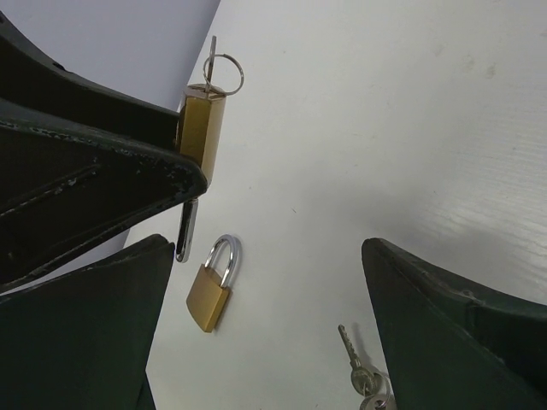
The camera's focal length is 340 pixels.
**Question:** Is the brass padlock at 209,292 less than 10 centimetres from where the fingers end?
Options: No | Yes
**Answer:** No

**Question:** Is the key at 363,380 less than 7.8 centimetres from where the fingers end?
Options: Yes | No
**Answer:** No

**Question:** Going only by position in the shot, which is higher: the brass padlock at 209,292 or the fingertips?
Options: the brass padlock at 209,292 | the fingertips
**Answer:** the fingertips

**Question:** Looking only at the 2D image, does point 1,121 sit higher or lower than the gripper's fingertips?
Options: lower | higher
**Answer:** higher

